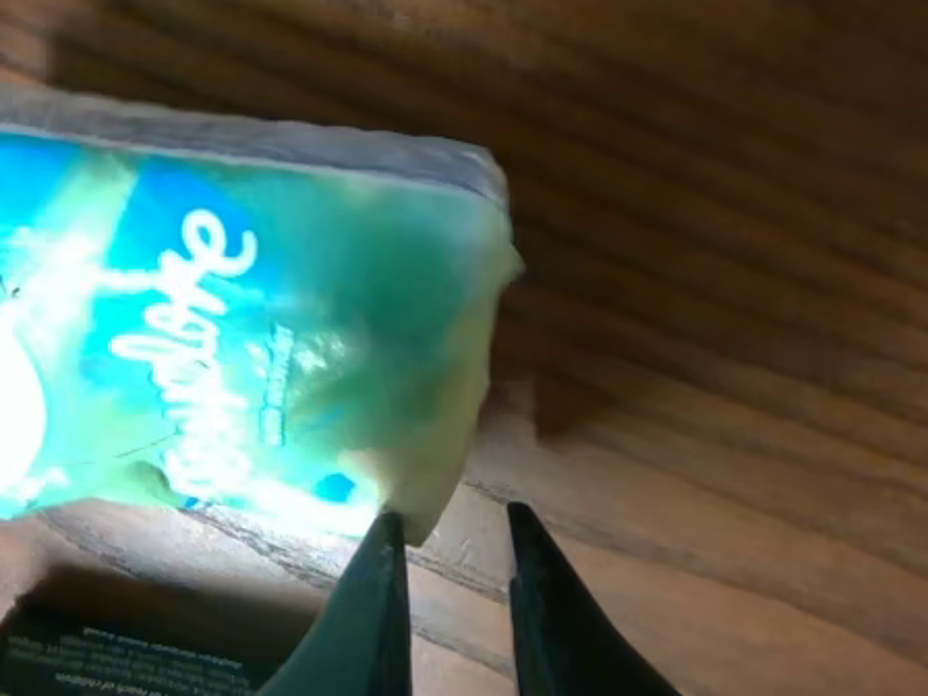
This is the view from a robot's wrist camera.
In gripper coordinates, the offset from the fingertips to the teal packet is 3.2 centimetres to the left, 4.0 centimetres up and 0.2 centimetres forward.
